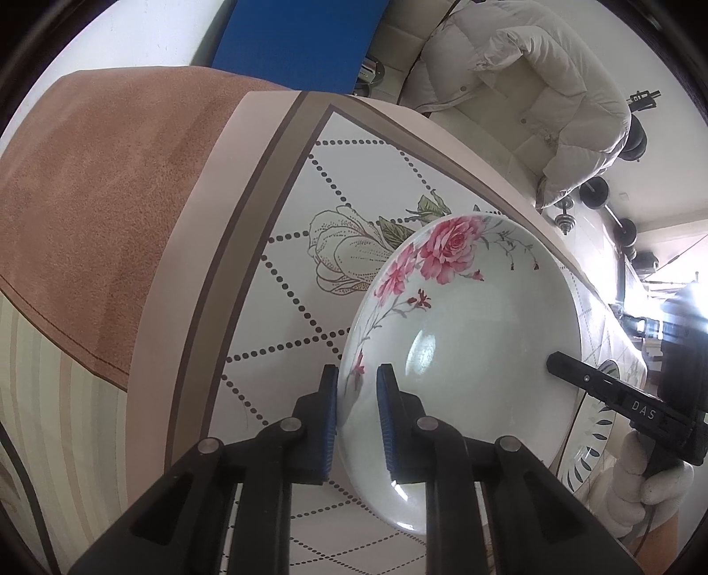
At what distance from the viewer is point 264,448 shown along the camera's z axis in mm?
65

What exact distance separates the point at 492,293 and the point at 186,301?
0.559ft

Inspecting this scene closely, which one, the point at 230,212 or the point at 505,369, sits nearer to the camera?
the point at 230,212

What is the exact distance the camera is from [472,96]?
473mm

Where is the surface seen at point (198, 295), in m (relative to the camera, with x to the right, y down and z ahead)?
(-0.079, -0.003, 0.121)

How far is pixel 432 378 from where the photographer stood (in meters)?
0.138

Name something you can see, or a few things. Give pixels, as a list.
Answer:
- white padded jacket (558, 60)

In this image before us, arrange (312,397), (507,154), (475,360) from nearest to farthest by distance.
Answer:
(312,397)
(475,360)
(507,154)

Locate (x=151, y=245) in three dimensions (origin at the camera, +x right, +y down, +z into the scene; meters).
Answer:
(-0.109, -0.030, 0.114)

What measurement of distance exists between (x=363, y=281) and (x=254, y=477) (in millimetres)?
112

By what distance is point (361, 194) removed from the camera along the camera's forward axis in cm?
14.9

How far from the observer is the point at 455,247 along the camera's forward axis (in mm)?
135

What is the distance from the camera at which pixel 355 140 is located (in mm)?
148

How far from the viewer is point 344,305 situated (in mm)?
144

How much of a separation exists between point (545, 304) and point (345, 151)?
0.540ft

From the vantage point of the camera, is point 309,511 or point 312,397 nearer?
point 312,397

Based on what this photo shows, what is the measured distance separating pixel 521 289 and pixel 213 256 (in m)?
0.182

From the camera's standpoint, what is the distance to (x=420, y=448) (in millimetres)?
68
